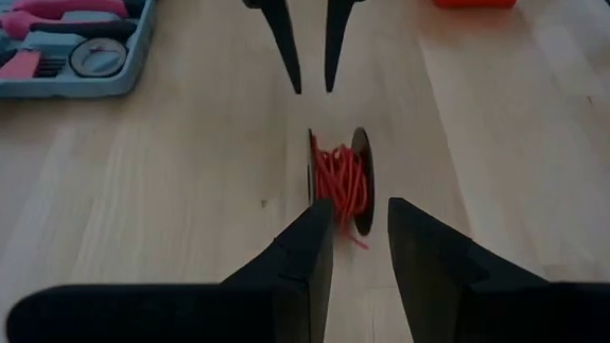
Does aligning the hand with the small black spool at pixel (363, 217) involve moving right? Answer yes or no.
yes
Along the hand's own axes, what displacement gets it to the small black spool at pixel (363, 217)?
right 10 mm, down 58 mm, forward 99 mm
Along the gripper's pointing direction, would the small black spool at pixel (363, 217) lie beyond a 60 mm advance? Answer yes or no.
yes
